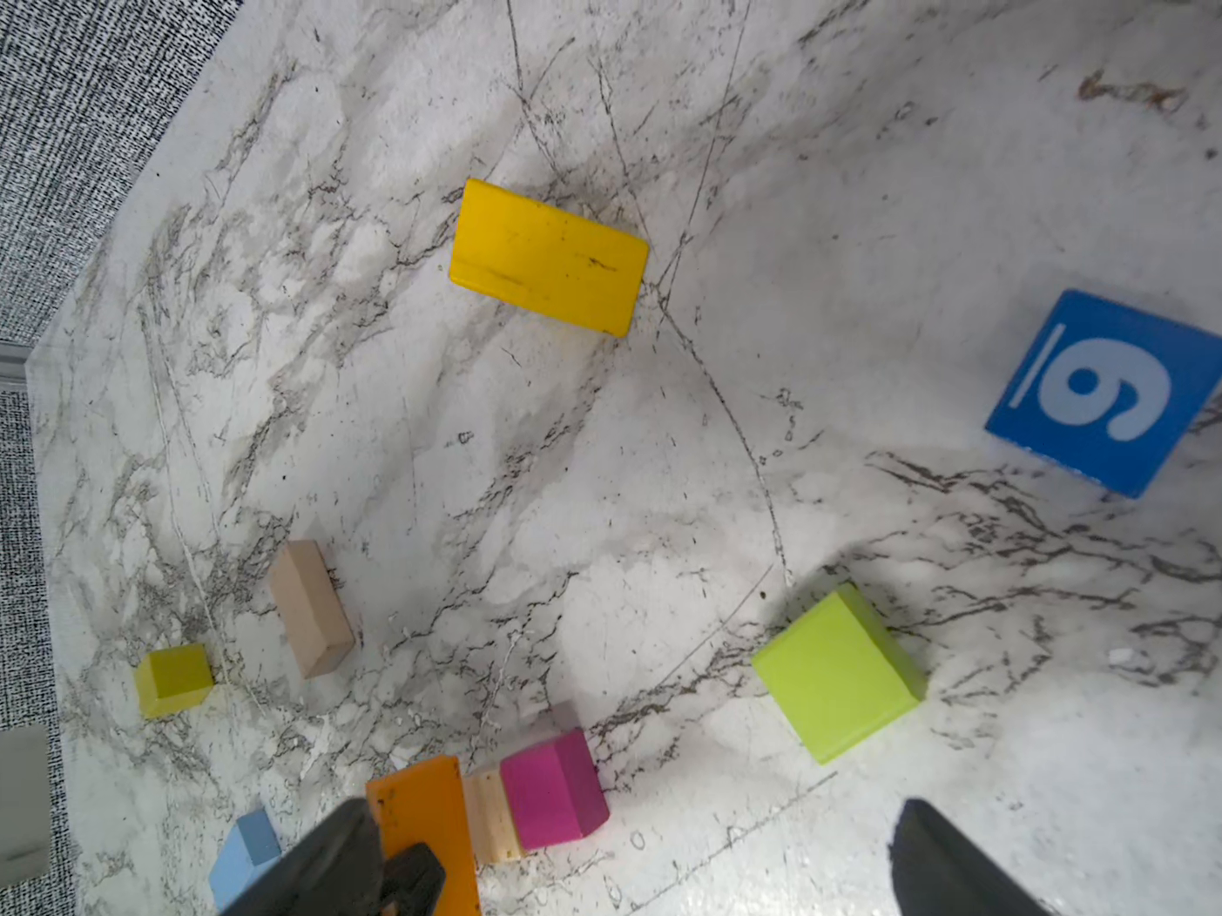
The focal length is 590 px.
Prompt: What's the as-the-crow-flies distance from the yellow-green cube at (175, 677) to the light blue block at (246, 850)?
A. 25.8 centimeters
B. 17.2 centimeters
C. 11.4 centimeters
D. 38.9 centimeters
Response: C.

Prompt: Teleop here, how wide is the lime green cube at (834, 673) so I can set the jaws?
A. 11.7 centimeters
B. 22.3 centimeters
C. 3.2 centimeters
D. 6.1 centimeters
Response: C.

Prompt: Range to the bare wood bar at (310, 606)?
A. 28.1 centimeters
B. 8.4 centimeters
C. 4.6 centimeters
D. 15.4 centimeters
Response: A.

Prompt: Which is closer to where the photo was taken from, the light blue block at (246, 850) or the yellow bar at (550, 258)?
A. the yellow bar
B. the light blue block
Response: A.

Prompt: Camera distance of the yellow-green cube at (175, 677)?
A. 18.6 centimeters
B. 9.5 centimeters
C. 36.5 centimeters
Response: C.

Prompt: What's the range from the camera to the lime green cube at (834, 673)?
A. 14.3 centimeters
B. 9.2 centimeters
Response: A.

